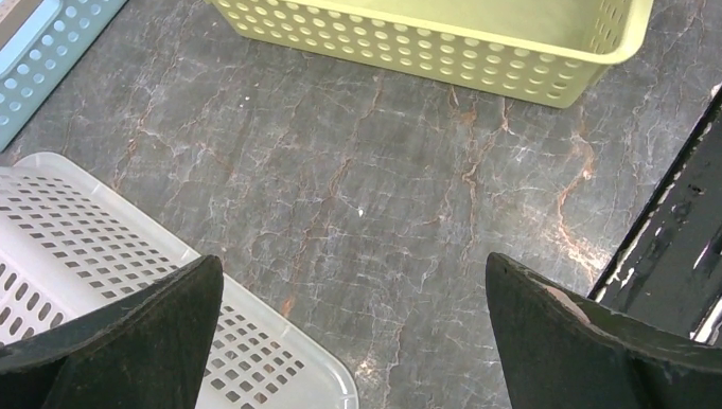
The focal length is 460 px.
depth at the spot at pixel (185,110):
372 millimeters
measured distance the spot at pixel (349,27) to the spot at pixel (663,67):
229 millimeters
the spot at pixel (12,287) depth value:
247 millimeters
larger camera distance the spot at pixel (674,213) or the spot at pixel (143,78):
the spot at pixel (143,78)
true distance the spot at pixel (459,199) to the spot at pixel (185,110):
230 millimeters
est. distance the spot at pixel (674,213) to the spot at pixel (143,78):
417 millimeters
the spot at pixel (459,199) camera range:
329 millimeters
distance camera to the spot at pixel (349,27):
300 millimeters
